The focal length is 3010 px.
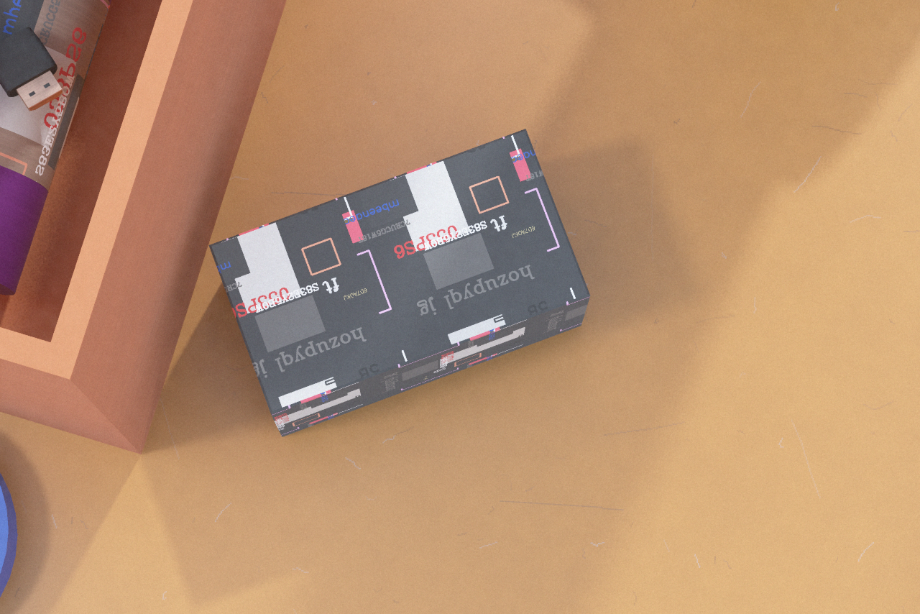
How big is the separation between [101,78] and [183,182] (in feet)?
0.446

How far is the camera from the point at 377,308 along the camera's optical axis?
107.1cm

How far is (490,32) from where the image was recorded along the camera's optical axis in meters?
1.164

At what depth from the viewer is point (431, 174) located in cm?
107.9

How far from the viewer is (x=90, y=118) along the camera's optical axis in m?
1.155

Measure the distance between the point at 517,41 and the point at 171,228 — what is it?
18.9 centimetres

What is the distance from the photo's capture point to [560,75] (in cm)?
116.1

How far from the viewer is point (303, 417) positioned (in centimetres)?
110.6

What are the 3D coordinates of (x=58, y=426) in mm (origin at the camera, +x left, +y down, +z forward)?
(150, 45, 1126)

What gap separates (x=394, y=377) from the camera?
1093 mm

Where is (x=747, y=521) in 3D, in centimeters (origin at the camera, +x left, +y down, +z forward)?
(-10.8, 8.1, 113.6)

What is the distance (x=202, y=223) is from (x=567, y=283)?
14.2cm

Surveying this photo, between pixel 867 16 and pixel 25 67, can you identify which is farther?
pixel 867 16

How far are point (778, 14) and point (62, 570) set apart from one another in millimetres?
347

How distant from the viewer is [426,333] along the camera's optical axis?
1.070m
